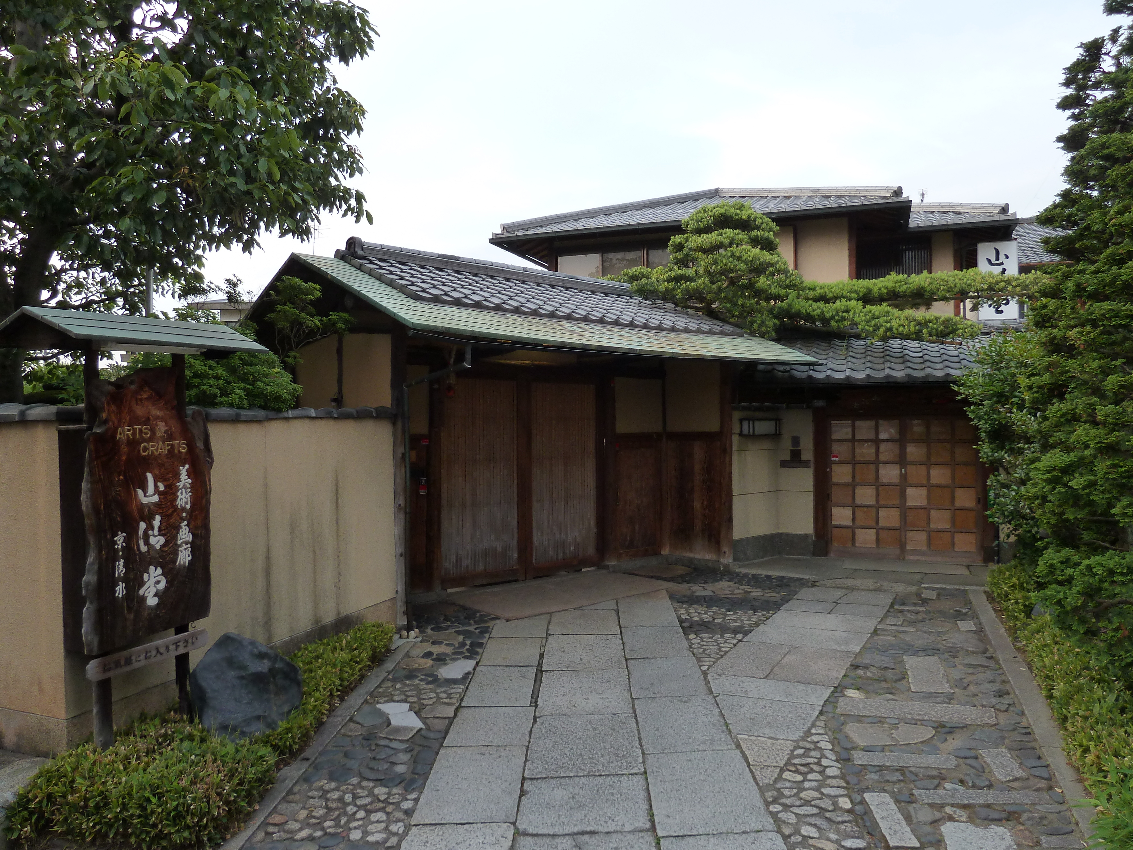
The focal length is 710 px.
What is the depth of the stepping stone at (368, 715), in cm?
538.3
